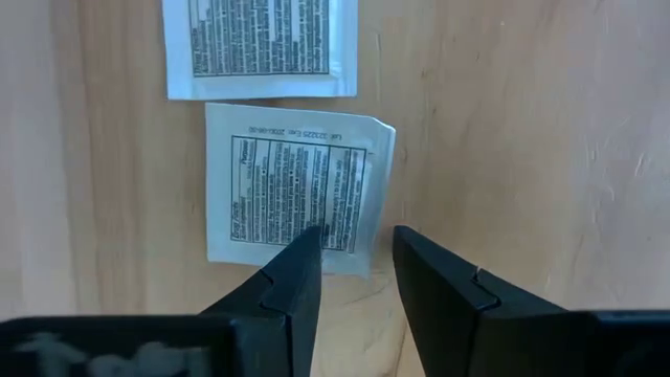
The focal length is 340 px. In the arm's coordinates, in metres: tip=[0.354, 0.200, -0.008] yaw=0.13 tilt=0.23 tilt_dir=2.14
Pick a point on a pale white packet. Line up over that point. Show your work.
Pale white packet: at (298, 161)
Where the gripper would land: (366, 244)
Gap right in the picture ≈ -0.021 m
Gap up in the picture ≈ 0.026 m
Picture right, in the arm's axes = (cos(yaw), sin(yaw)) = (cos(0.13), sin(0.13)) = (0.992, 0.130)
Picture up, in the arm's axes = (-sin(yaw), cos(yaw)) = (-0.130, 0.992)
Move = gap right × picture right + gap up × picture up = -0.021 × (0.992, 0.130) + 0.026 × (-0.130, 0.992) = (-0.024, 0.023) m
Goal = tip + move = (0.354, 0.200) + (-0.024, 0.023) = (0.330, 0.223) m
Distance to move = √((-0.024)² + 0.023²) = 0.033 m
Already lined up (within 0.02 m)? 0.033 ≥ 0.02, so no
